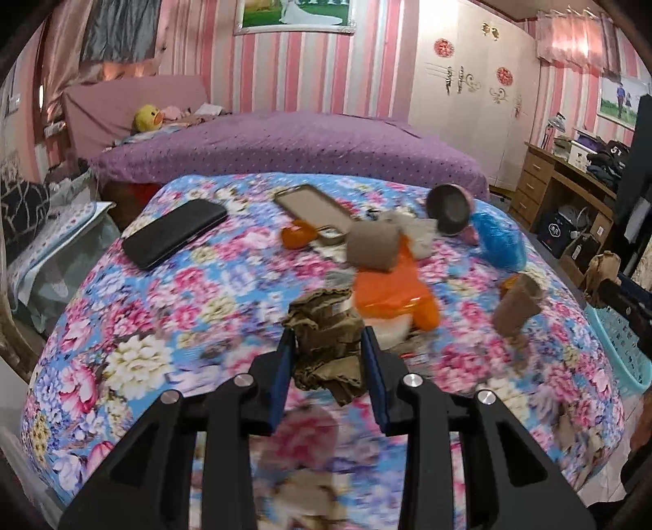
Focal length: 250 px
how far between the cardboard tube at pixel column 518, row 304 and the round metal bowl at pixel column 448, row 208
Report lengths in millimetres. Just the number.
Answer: 208
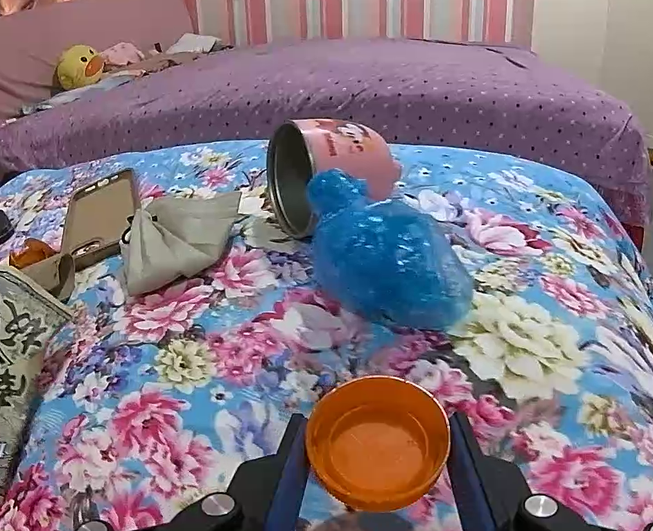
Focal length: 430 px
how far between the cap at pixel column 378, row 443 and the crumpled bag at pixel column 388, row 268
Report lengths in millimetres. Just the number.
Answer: 85
